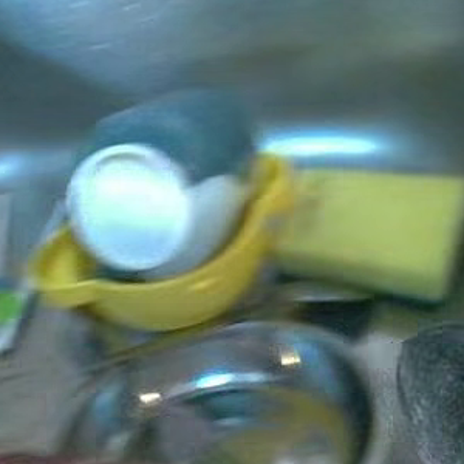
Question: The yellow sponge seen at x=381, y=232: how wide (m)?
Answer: 0.082 m

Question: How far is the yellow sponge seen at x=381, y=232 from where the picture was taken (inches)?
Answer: Approximately 12.0 in.

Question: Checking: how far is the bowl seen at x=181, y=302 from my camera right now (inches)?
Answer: I'd estimate 11.5 in.

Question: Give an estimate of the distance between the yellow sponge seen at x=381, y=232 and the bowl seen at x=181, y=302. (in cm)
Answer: Roughly 10.6 cm.

